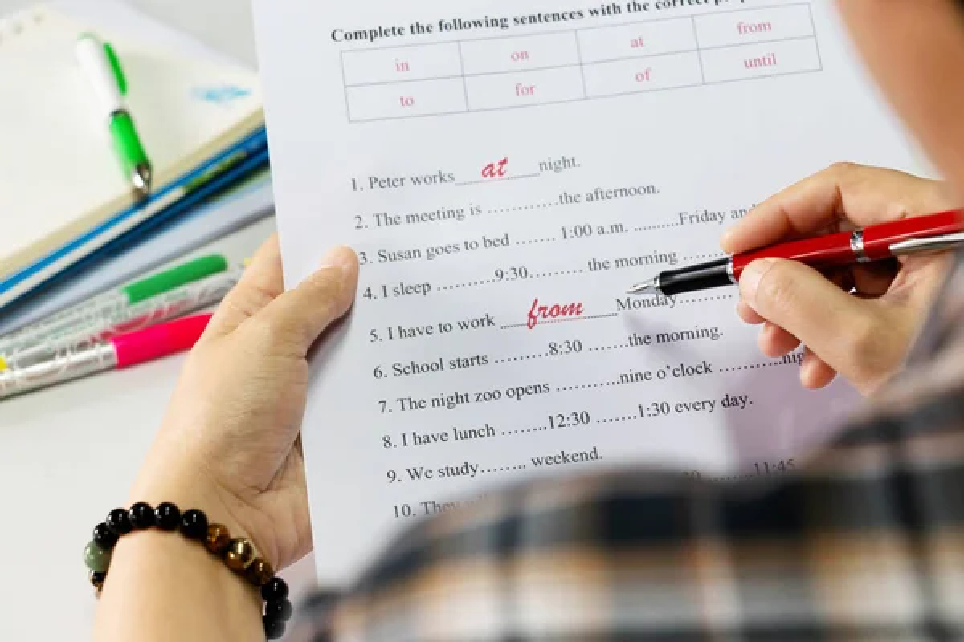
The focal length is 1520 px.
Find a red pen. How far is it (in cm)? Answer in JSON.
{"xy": [825, 252], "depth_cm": 47.1}
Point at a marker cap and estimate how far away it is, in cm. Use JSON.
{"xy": [175, 278], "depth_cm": 58.9}
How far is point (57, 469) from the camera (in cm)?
54.3
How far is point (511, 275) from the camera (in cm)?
49.7
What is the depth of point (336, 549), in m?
0.465
